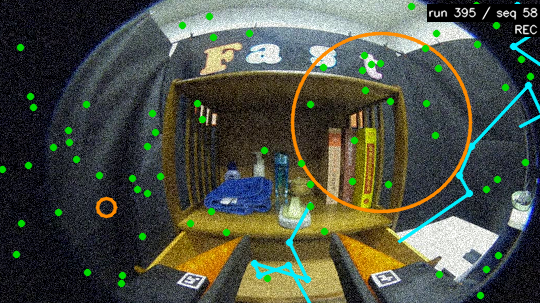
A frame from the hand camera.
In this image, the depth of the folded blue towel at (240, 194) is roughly 46.1 centimetres.
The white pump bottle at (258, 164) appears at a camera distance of 65.3 centimetres.
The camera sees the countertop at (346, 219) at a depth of 36.8 centimetres.
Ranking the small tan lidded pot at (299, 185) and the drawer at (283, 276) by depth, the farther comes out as the small tan lidded pot.
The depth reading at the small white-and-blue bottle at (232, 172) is 64.9 centimetres.
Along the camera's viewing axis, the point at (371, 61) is 94.1 centimetres out.
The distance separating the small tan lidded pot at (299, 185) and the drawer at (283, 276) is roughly 36.8 centimetres.
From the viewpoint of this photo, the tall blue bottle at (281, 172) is 62.9 centimetres away.
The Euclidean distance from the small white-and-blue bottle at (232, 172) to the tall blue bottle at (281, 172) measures 19.3 centimetres.
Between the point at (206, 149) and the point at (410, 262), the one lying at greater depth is the point at (206, 149).
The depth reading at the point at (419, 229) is 43.0 centimetres.
